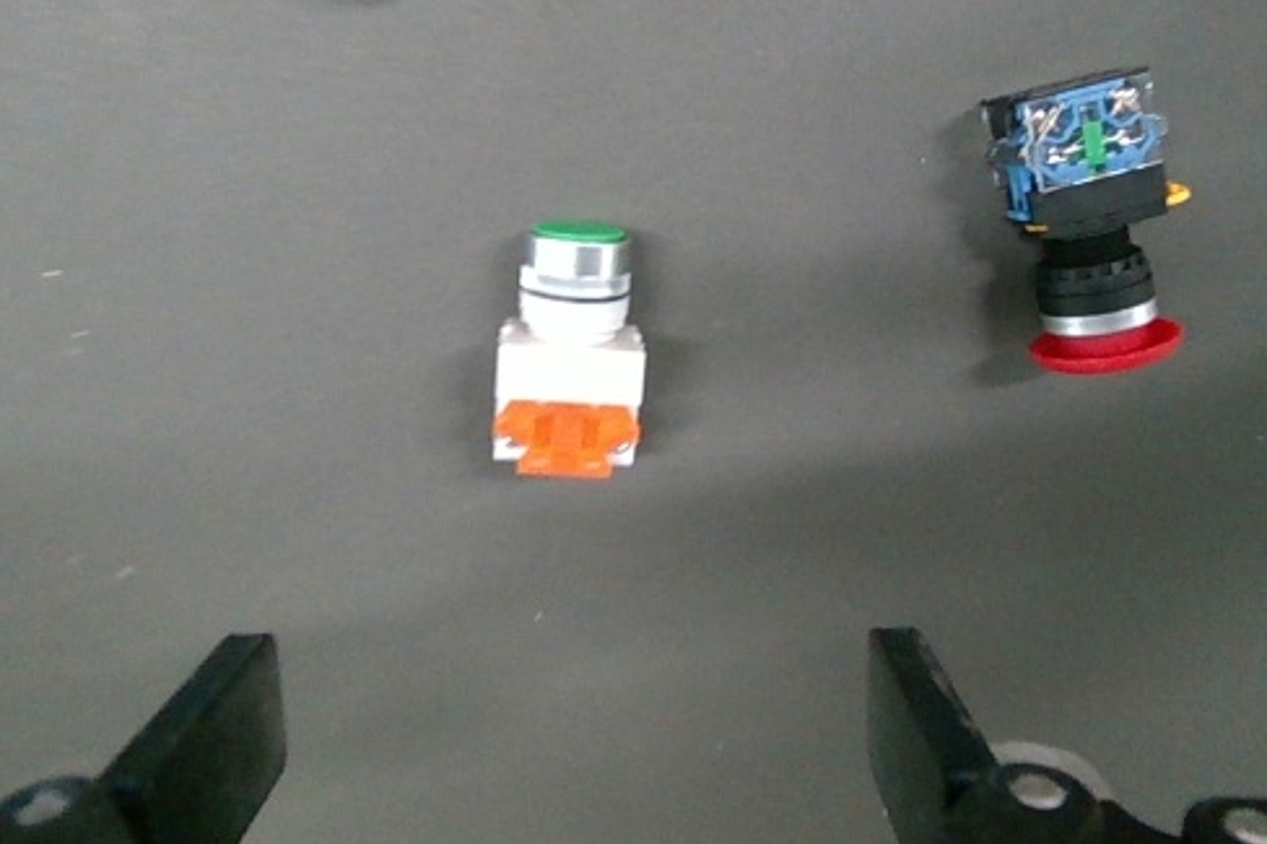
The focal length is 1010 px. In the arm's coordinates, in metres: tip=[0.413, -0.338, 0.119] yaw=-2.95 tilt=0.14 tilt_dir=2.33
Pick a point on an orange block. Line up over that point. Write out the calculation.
Orange block: at (567, 437)
Where the gripper would land: (572, 482)
Error right in the image ≈ -0.001 m
Error up in the image ≈ 0.012 m
Image right, in the arm's axes = (cos(yaw), sin(yaw)) = (cos(-2.95), sin(-2.95)) = (-0.982, -0.190)
Image up, in the arm's axes = (-sin(yaw), cos(yaw)) = (0.190, -0.982)
Move = error right · image right + error up · image up = -0.001 · (-0.982, -0.190) + 0.012 · (0.190, -0.982) = (0.003, -0.012) m
Target = tip + move = (0.413, -0.338) + (0.003, -0.012) = (0.416, -0.350) m
Length of the move = √(0.003² + (-0.012)²) = 0.012 m
Lined up before moving (within 0.02 m)? 0.012 < 0.02, so yes
